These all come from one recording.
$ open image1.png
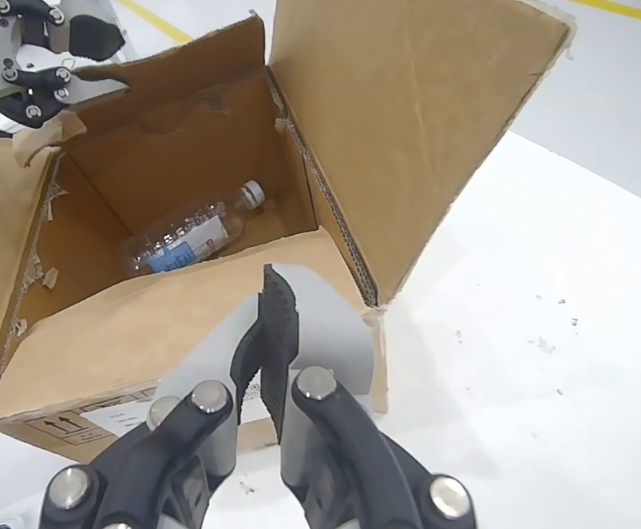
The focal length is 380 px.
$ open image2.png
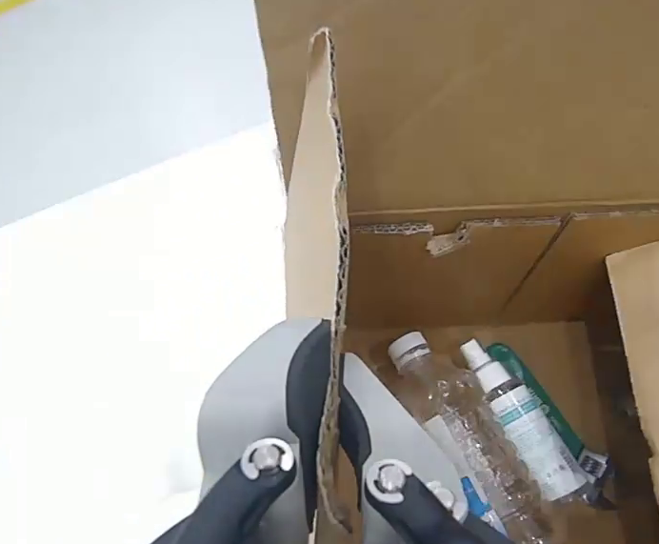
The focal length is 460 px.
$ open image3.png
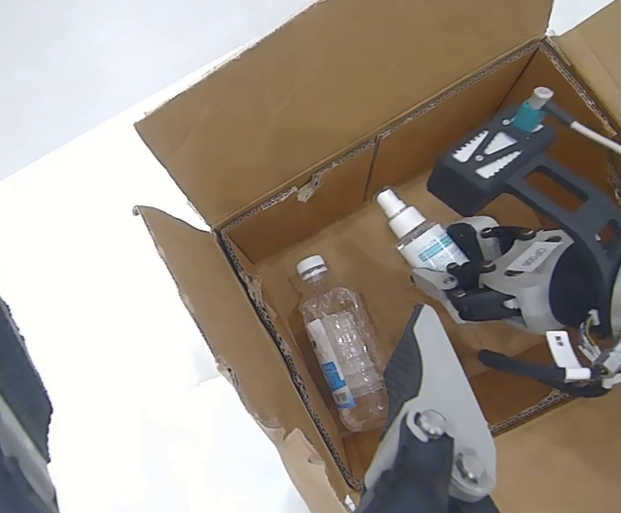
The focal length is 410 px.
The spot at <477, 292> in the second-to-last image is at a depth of 0.324 metres.
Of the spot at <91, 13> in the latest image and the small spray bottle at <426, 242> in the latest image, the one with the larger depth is the spot at <91, 13> in the latest image.
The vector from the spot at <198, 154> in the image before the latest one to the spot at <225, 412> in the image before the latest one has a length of 0.494 metres.
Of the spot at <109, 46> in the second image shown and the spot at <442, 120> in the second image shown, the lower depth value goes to the spot at <442, 120> in the second image shown.
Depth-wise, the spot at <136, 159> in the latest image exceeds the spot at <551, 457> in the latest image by 0.241 metres.
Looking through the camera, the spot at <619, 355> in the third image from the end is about 0.309 metres away.
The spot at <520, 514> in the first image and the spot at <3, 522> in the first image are 0.753 metres apart.
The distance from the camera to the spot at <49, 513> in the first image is 0.056 metres.
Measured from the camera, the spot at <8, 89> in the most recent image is 1.269 metres away.
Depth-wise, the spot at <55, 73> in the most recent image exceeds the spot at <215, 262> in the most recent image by 0.964 metres.
